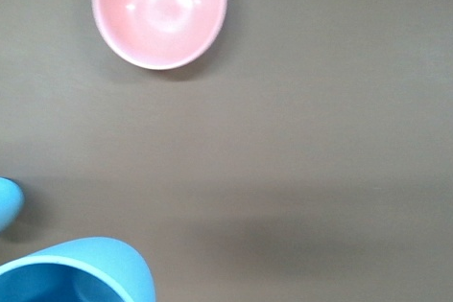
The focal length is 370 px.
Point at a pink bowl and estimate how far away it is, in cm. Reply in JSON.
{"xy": [158, 20], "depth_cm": 42.1}
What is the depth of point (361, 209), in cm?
46.8
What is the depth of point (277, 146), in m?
0.456
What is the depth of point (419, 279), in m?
0.484
